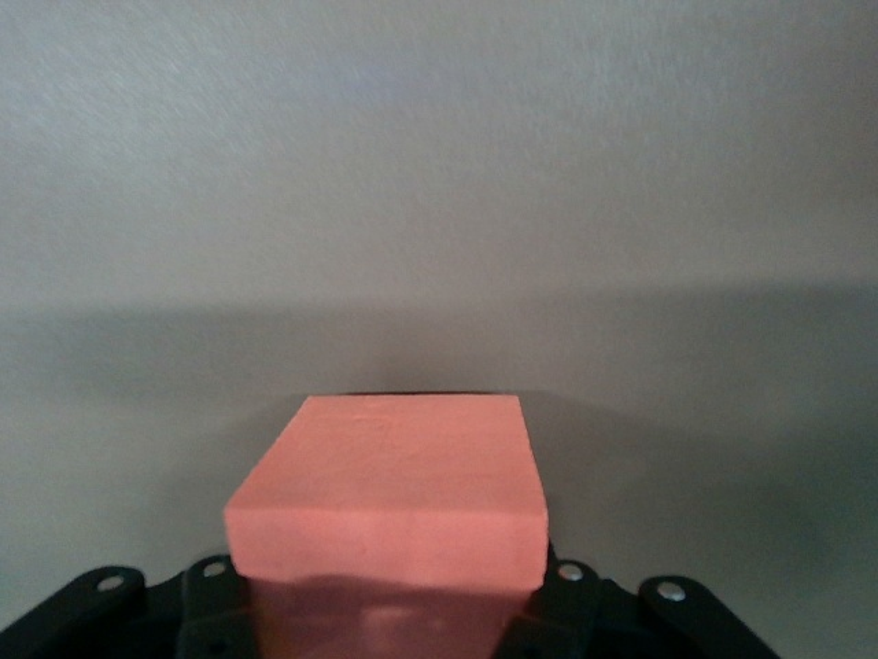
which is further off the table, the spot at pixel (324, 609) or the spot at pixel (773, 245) spot at pixel (324, 609)
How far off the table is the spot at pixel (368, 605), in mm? 62
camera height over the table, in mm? 156
